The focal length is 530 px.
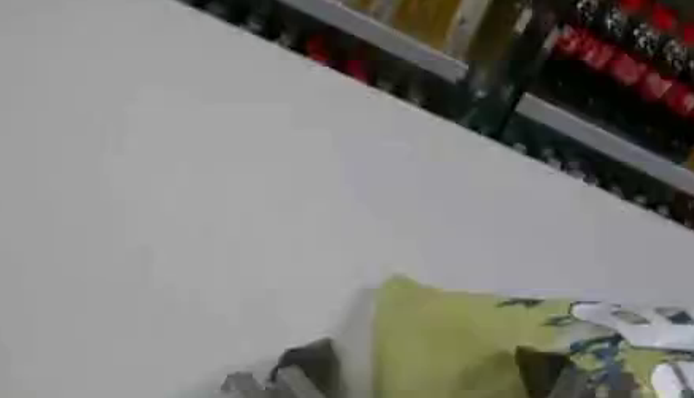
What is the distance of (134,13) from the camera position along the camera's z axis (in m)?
0.381

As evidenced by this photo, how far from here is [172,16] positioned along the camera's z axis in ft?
1.315

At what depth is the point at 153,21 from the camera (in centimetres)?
38.4

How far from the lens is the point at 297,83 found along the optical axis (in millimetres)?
394
